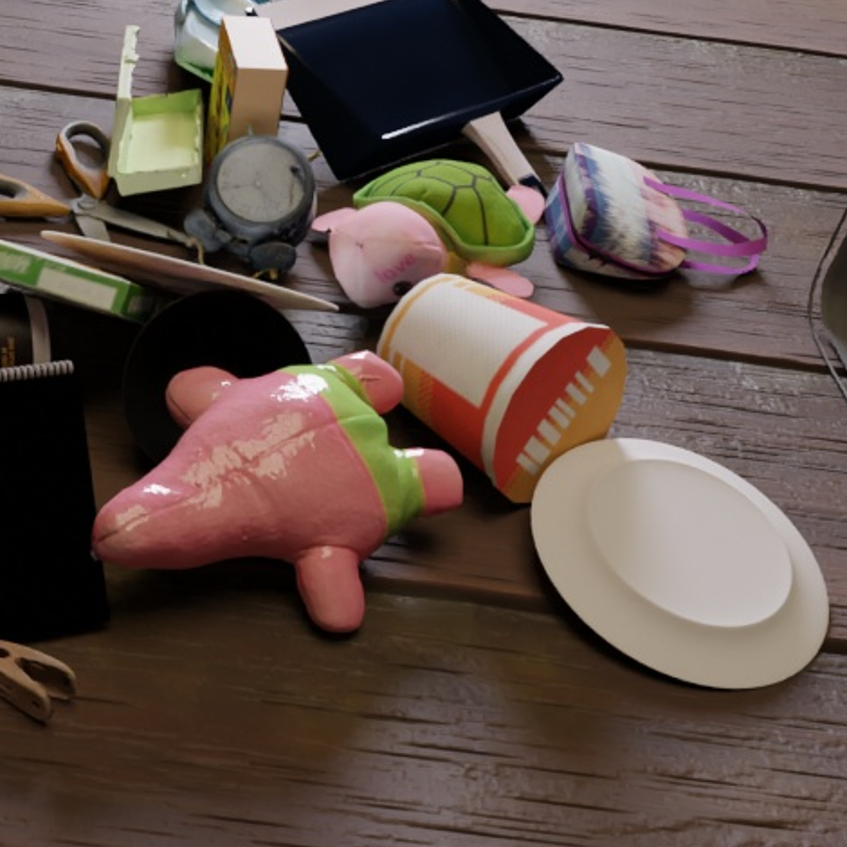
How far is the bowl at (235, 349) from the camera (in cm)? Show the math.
Edges: (127, 423), (287, 318)
Actual span ≈ 12.4 cm
Apparent span = √((287 - 127)² + (423 - 318)²) = 191 px
Focal length ≈ 1650 px
Distance from the camera = focal length × actual span / apparent span = 1650 × 12.4 / 191 = 107.1 cm
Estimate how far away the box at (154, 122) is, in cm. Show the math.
Edges: (136, 26), (125, 196)
Actual span ≈ 13.7 cm
Apparent span = √((136 - 125)² + (196 - 26)²) = 170 px
Distance from the camera = focal length × actual span / apparent span = 1650 × 13.7 / 170 = 133.0 cm
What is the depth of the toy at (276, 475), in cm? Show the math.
Edges: (105, 503), (463, 501)
Actual span ≈ 21.0 cm
Apparent span = √((463 - 105)² + (503 - 501)²) = 358 px
Distance from the camera = focal length × actual span / apparent span = 1650 × 21.0 / 358 = 96.8 cm
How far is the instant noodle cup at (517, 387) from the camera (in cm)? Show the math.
Edges: (415, 284), (590, 441)
Actual span ≈ 15.4 cm
Apparent span = √((590 - 415)² + (441 - 284)²) = 235 px
Distance from the camera = focal length × actual span / apparent span = 1650 × 15.4 / 235 = 108.1 cm
